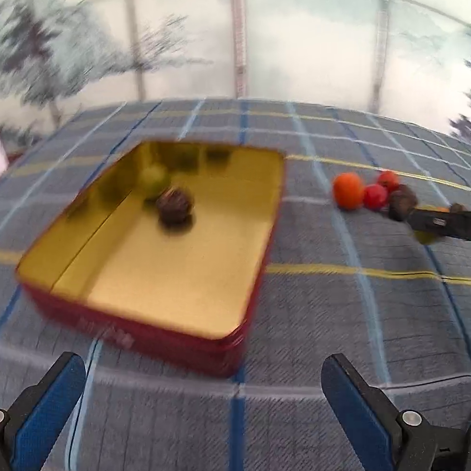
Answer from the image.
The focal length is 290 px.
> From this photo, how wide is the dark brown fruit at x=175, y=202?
3.5 centimeters.
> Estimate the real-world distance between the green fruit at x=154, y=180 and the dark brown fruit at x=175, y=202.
4.7 centimeters.
